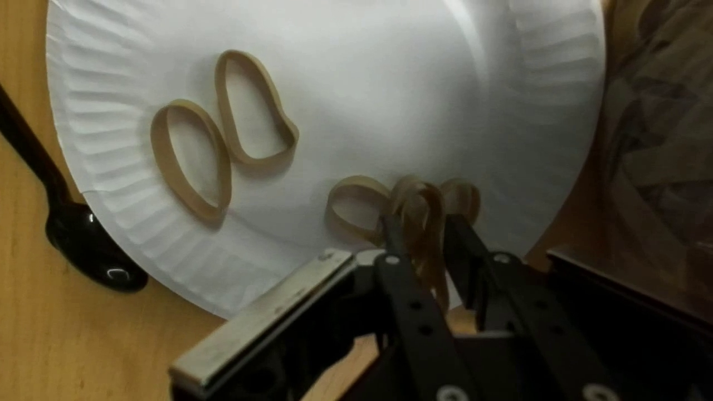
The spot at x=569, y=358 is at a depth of 7.7 cm.
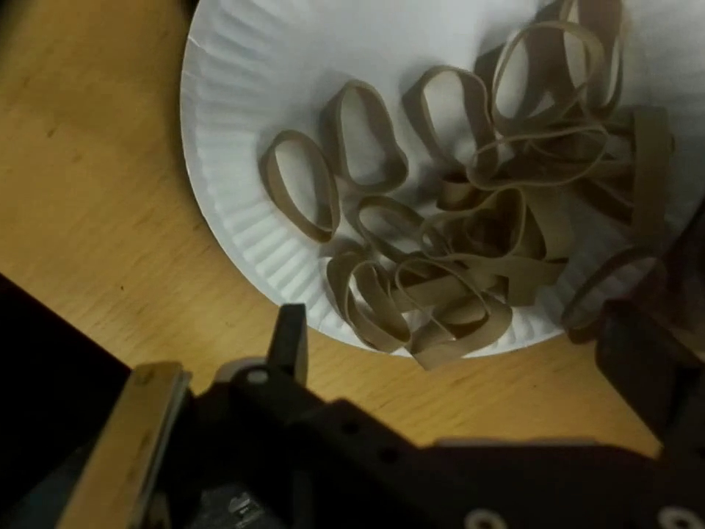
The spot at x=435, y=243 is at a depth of 25.9 cm.
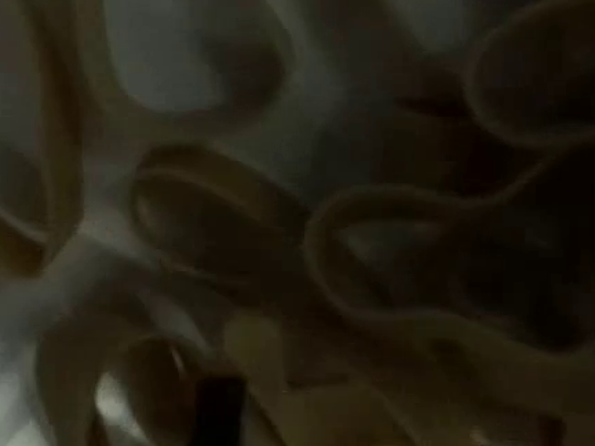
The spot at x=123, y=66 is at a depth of 16.1 cm.
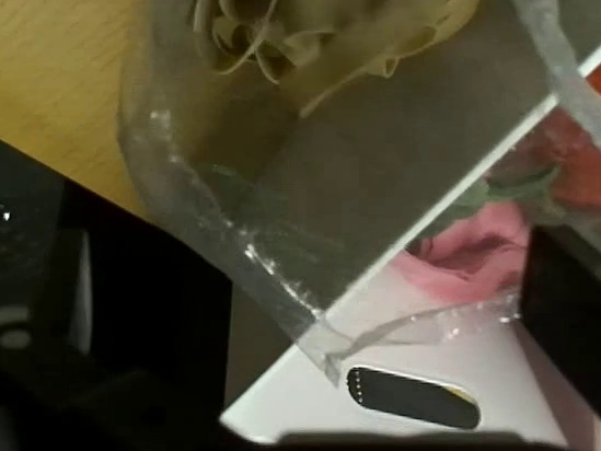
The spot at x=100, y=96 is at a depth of 48.4 cm.
